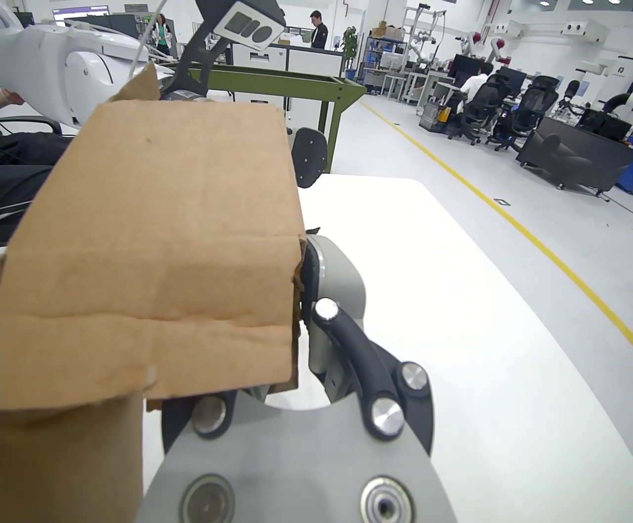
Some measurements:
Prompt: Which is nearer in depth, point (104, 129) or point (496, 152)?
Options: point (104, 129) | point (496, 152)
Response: point (104, 129)

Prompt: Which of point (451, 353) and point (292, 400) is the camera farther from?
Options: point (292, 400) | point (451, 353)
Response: point (451, 353)

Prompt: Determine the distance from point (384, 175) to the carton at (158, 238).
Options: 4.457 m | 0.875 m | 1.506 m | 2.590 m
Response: 2.590 m

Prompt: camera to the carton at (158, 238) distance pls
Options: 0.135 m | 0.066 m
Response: 0.066 m

